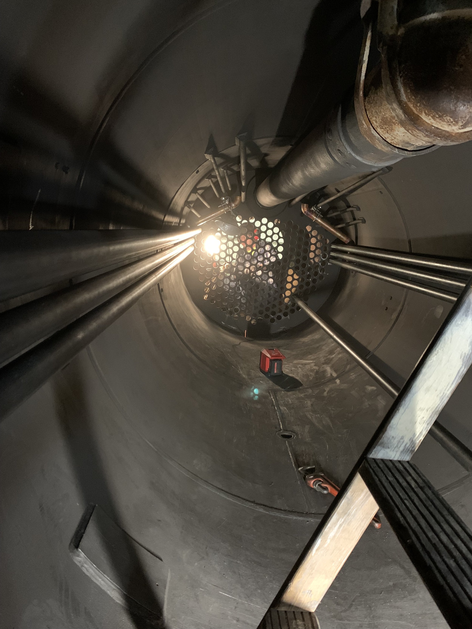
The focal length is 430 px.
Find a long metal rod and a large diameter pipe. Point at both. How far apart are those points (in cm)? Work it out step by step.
Long metal rod: at (401, 270), depth ≈ 266.7 cm
Large diameter pipe: at (324, 160), depth ≈ 238.8 cm
Gap across the image ≈ 80.0 cm
Depth gap = 266.7 − 238.8 = 27.9 cm
Total distance = √(gap across the image² + depth gap²) = √(80.0² + 27.9²) = 84.7 cm
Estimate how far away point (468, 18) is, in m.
1.37
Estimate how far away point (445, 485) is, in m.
2.50
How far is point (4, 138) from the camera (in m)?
1.49
